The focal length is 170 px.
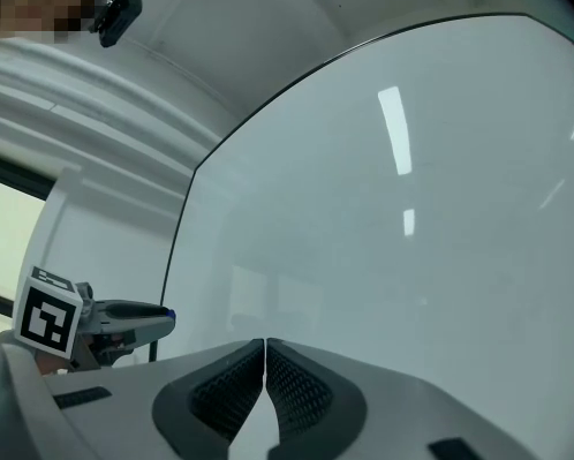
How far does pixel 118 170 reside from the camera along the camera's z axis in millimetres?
839

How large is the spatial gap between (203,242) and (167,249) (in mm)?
884

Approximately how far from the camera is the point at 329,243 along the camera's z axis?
0.582ft

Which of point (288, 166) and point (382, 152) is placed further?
point (288, 166)

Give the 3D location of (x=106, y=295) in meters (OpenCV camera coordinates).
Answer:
(-0.984, 0.336, 0.621)

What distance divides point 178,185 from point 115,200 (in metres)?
0.465

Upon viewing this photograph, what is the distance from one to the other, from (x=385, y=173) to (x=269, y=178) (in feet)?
0.586

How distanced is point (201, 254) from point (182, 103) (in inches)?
66.05

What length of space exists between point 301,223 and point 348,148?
112 mm

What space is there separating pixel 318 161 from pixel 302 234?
0.341 ft

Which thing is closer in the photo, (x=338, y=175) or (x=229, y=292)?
(x=338, y=175)

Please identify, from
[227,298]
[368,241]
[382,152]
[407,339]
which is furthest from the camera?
[227,298]

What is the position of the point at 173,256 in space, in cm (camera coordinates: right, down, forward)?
(-35.3, 7.7, 47.2)

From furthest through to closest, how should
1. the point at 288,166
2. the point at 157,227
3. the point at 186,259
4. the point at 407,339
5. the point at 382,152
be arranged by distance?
the point at 157,227 → the point at 186,259 → the point at 288,166 → the point at 382,152 → the point at 407,339

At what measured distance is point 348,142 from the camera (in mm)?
213

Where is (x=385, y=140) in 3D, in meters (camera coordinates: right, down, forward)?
(0.113, -0.104, 0.182)

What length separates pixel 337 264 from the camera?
0.536 feet

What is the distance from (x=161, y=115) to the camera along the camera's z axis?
2.272ft

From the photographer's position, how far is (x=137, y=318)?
15.5 cm

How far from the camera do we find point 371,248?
0.492ft

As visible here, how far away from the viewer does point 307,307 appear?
0.163 metres

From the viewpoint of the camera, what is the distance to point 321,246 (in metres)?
0.182

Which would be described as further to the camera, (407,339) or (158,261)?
(158,261)
